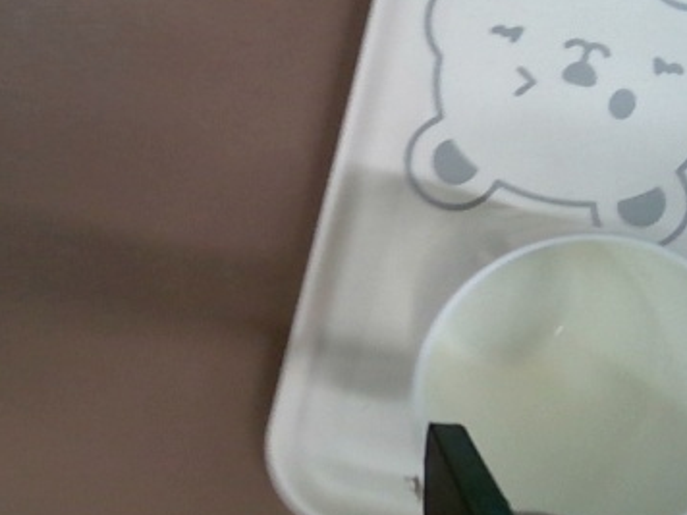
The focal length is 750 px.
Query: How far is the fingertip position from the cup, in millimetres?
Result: 133 mm.
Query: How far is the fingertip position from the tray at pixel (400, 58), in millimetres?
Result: 139 mm.
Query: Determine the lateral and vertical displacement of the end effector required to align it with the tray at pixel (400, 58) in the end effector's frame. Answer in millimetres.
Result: Right by 58 mm, up by 94 mm.
